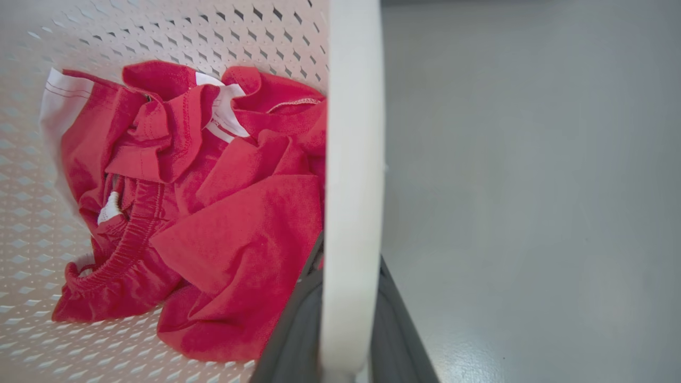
Query: From this vantage point, how far off is the spot at [474, 275] (inches)? Format: JSON
Result: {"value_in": 6.4}
Query: What's the depth of the spot at [595, 338] in this frame (inches)? Format: JSON
Result: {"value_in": 5.7}
Query: depth of the spot at [79, 57]
(in inches) Format: JSON
Result: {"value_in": 6.9}
Query: I want the one farther from the camera, the spot at [513, 159] or the spot at [62, 135]. Format: JSON
Result: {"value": "spot at [62, 135]"}
Query: Checking: how far is the spot at [464, 273] from my camera right now (inches)? Format: JSON
Result: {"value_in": 6.5}
Query: How much distance separates the camera from the spot at [193, 64] (inches)? Format: JSON
Result: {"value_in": 7.4}
